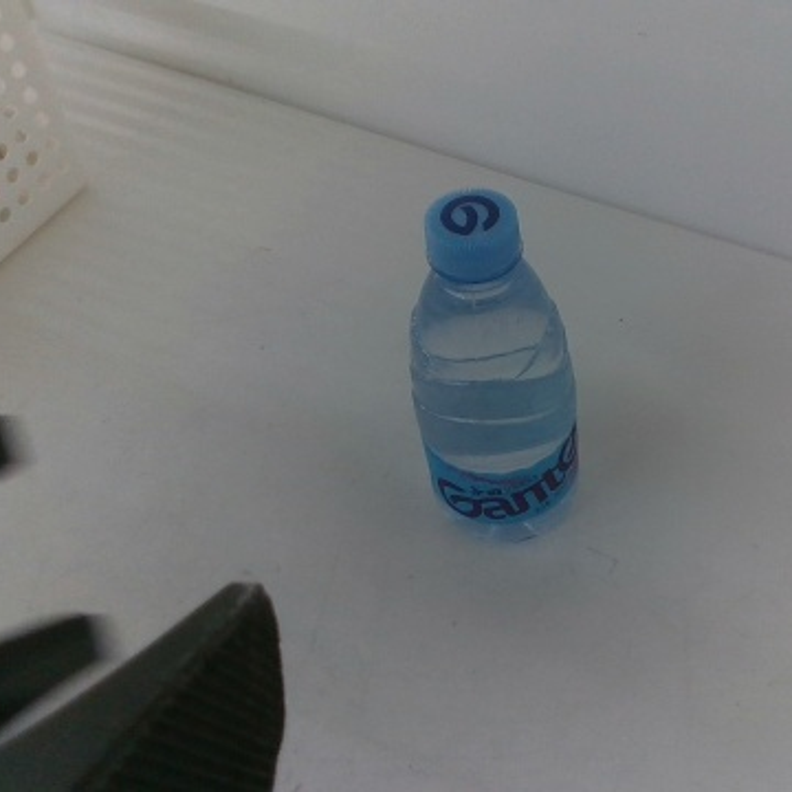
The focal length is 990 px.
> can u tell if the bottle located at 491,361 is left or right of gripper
Left
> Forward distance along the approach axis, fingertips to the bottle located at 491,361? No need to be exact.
Approx. 0.24 m
